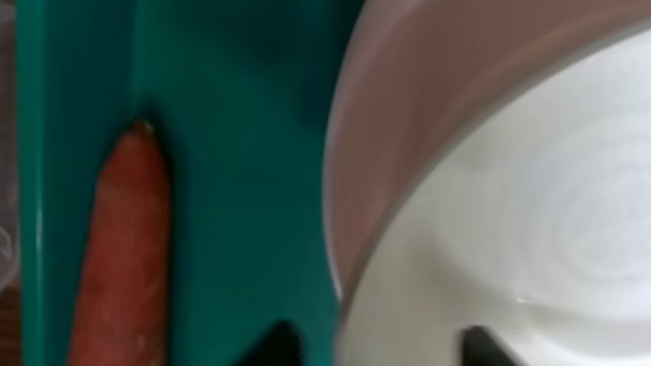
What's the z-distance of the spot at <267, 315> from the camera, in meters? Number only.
0.149

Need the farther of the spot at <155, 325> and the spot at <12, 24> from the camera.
spot at <155, 325>

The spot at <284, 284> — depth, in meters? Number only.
0.144

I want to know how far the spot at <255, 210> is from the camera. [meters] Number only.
0.135

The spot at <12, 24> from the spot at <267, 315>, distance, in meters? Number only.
0.088

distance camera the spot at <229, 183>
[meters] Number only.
0.132

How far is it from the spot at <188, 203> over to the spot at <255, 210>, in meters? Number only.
0.016

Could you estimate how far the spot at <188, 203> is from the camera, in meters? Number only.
0.136

